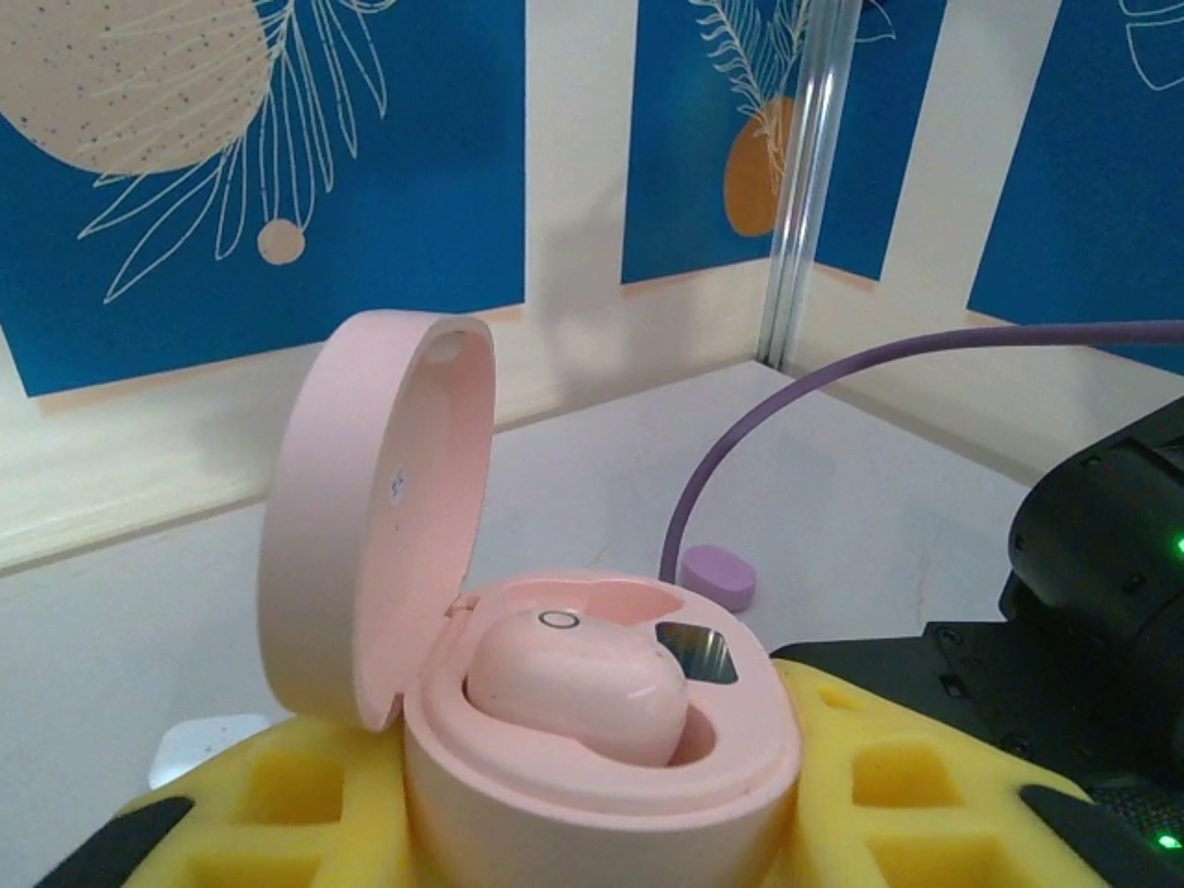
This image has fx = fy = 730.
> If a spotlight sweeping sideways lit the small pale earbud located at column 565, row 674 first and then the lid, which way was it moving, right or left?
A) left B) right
A
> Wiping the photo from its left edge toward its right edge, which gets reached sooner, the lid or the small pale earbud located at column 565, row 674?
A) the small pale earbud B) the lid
B
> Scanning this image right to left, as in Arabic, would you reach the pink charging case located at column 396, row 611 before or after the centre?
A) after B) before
A
